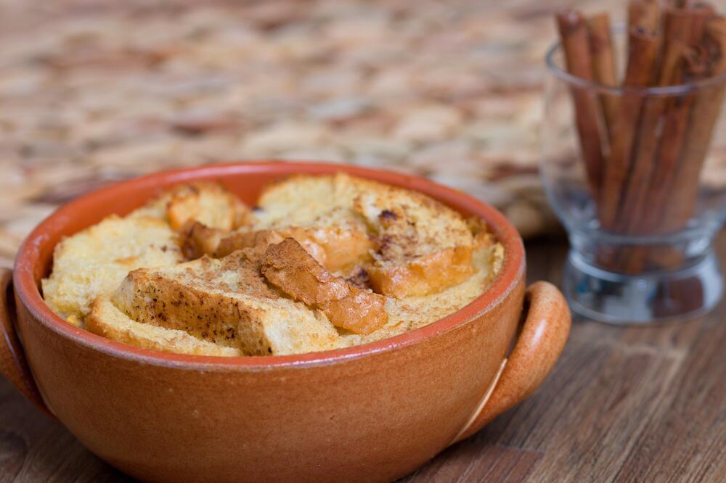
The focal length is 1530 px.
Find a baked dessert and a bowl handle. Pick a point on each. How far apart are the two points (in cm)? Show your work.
Baked dessert: pixel (271, 267), depth ≈ 40.7 cm
Bowl handle: pixel (526, 355), depth ≈ 42.6 cm
Gap in the image plane ≈ 7.4 cm
Depth gap = 42.6 − 40.7 = 1.9 cm
Total distance = √(gap in the image plane² + depth gap²) = √(7.4² + 1.9²) = 7.6 cm
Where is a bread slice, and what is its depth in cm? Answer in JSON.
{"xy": [225, 307], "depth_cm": 39.2}
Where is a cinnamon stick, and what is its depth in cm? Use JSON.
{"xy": [675, 110], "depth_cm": 50.1}
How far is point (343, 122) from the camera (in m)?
0.643
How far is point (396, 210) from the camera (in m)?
0.449
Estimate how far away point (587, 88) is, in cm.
50.8
